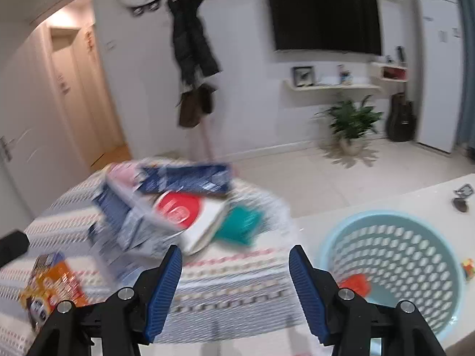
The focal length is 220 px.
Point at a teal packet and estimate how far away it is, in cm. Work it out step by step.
Pixel: (242, 224)
Endpoints: (230, 244), (253, 208)
Apparent size = sqrt((253 - 230)^2 + (244 - 208)^2) = 43 px
Real size: about 5.1 cm
Depth = focal length * real size / apparent size = 220 * 5.1 / 43 = 26.1 cm
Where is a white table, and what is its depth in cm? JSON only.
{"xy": [419, 196], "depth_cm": 68.9}
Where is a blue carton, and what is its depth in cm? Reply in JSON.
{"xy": [188, 178], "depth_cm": 28.2}
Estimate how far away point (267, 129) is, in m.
1.84
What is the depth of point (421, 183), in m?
1.31
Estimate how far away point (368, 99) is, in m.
1.72
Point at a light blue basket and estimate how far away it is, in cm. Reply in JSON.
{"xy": [393, 265], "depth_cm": 37.3}
